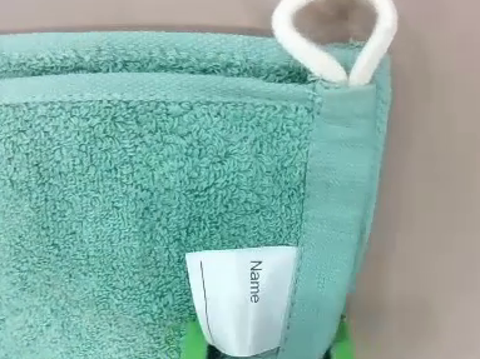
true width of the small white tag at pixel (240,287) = 2.8cm
